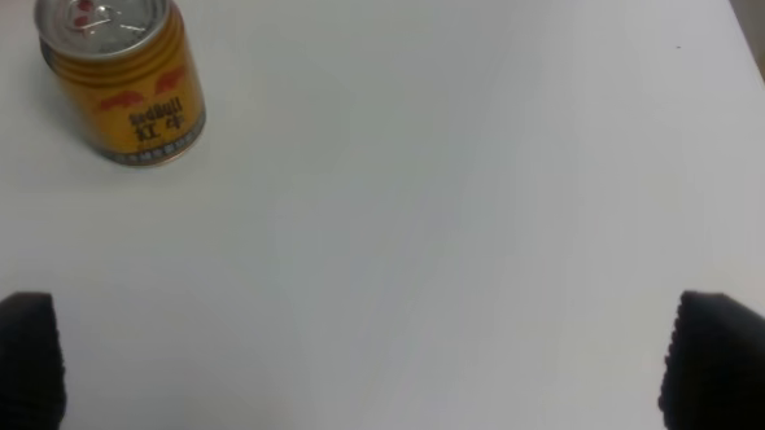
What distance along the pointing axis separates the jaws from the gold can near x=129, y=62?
24.2 cm

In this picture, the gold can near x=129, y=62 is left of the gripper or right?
left

